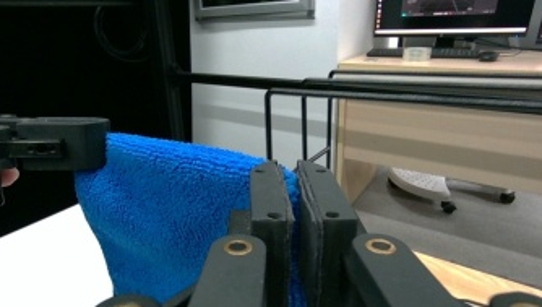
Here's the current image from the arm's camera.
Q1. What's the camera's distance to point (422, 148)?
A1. 142.9 centimetres

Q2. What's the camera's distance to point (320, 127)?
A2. 161.5 centimetres

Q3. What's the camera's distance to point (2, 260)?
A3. 48.3 centimetres

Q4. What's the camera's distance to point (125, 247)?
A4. 18.1 centimetres

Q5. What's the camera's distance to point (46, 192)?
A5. 151.4 centimetres

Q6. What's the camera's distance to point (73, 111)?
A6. 144.9 centimetres

